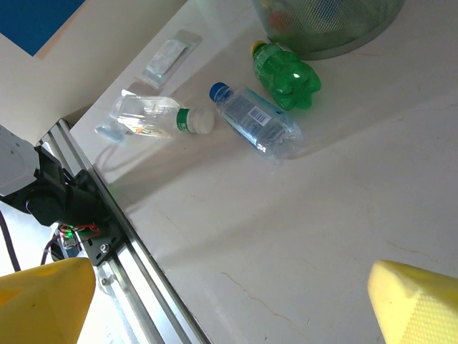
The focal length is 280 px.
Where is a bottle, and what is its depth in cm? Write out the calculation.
Pixel: (291, 82)
Edge pixels: (268, 89), (298, 58)
Span in pixels = √((298 − 268)² + (89 − 58)²) = 43 px
True span ≈ 5.5 cm
Depth = focal length × true span ÷ span in pixels = 280 × 5.5 ÷ 43 = 35.8 cm
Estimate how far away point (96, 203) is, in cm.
47.2
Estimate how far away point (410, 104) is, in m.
0.338
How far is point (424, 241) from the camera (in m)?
0.277
